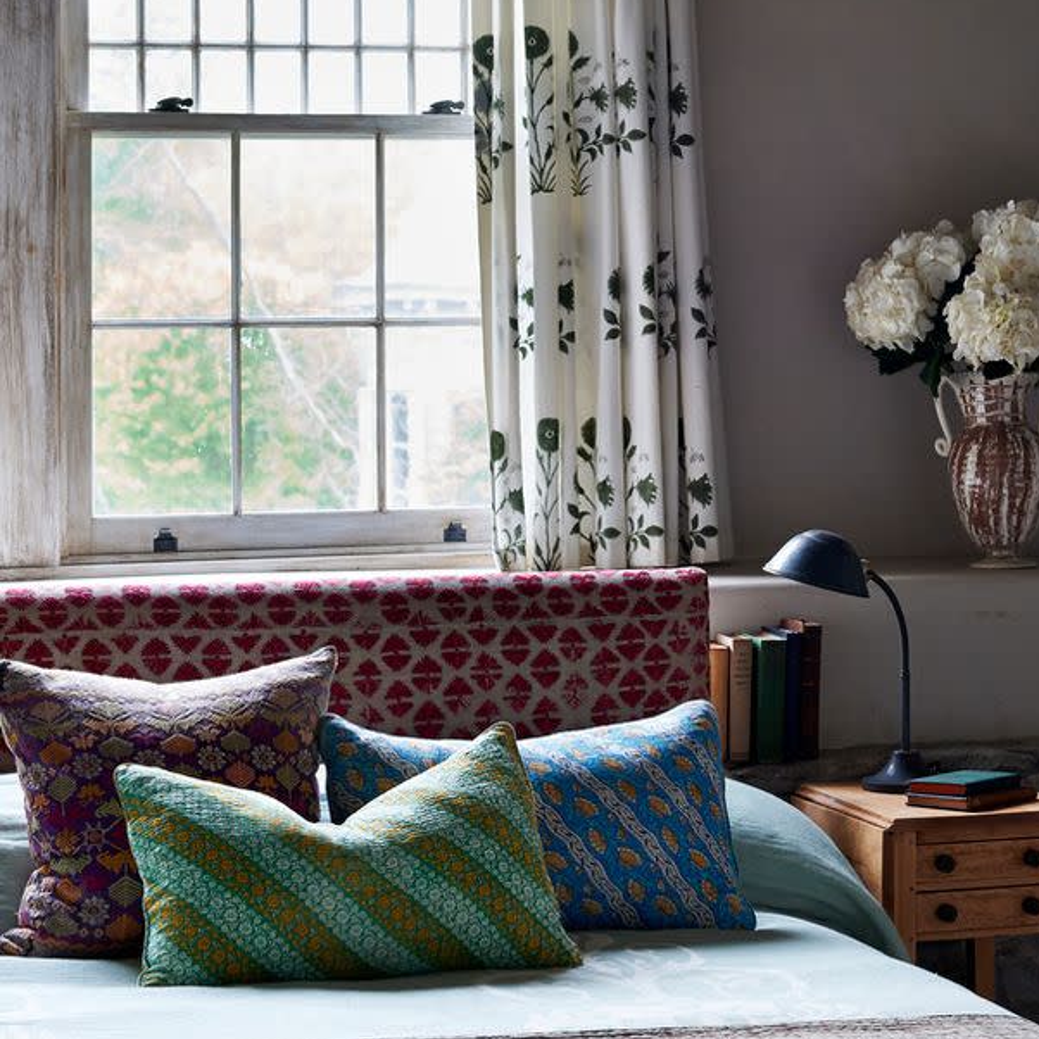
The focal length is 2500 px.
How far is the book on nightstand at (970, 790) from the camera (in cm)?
423.0
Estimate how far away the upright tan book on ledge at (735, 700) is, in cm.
444.5
